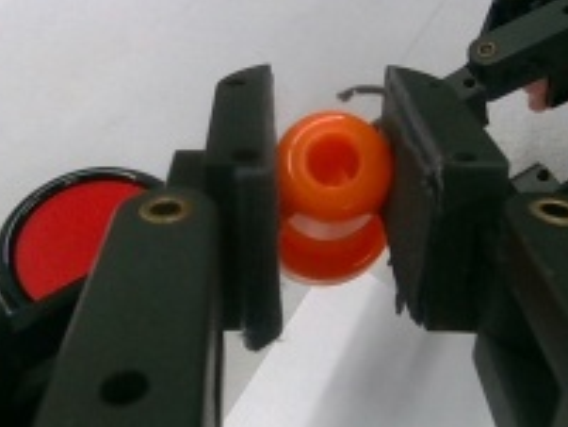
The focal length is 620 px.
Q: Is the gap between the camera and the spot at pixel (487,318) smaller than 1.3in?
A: no
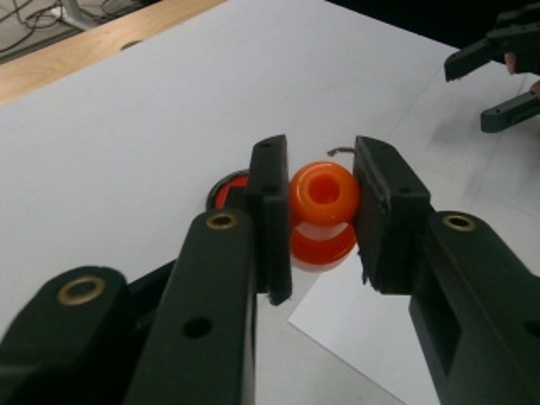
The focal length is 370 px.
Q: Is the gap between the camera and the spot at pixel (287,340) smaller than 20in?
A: yes
